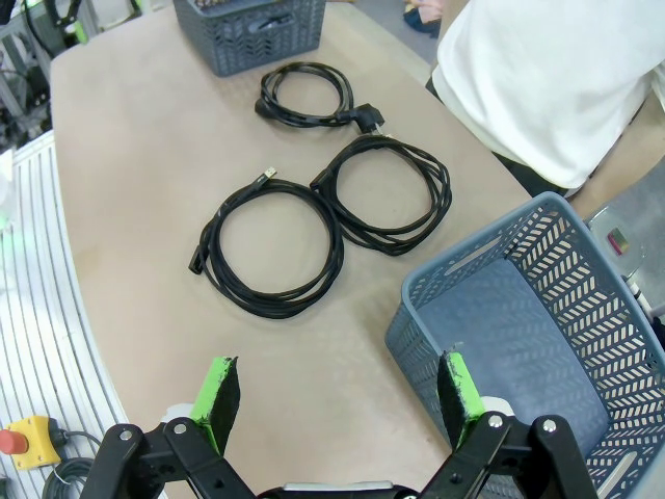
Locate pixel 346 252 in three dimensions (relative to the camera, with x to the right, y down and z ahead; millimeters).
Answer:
(16, -7, 440)

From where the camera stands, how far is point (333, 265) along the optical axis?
0.418 meters

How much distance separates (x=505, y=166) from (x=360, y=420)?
430mm

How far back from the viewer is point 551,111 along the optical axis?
0.447 metres

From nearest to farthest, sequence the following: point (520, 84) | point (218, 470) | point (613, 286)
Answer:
1. point (218, 470)
2. point (613, 286)
3. point (520, 84)

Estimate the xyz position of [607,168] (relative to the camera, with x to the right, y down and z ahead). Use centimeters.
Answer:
(45.6, -14.7, 49.3)

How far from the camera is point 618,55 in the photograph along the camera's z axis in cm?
33.0

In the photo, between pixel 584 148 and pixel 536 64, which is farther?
pixel 584 148

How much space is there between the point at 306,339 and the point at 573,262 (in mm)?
308

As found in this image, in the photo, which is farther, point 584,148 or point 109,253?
point 584,148

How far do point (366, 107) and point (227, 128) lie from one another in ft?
0.669

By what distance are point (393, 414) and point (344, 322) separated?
0.365ft

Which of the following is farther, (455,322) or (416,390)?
(455,322)

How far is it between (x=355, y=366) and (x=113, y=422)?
361mm

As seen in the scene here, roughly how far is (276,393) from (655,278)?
1964 mm

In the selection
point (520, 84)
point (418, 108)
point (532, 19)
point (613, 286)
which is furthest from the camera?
point (418, 108)

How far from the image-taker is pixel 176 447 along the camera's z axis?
0.082 metres

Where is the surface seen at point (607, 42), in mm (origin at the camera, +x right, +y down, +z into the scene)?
(353, -277, 328)

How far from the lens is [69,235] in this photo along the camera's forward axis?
1.379 ft

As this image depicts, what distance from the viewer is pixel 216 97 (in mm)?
543

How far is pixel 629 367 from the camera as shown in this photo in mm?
319

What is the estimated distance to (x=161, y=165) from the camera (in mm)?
478

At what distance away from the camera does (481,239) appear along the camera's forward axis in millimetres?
332
